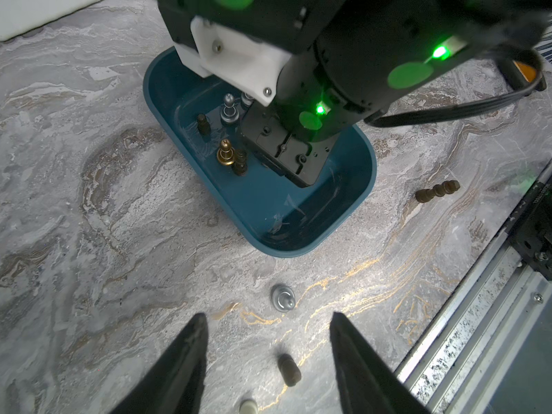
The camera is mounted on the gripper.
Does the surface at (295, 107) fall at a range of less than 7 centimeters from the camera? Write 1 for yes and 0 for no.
0
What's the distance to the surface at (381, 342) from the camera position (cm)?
Looking through the camera, the surface at (381, 342) is about 26.8 centimeters away.
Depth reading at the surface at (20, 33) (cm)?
The distance between the camera and the surface at (20, 33) comes out to 27.6 centimeters.
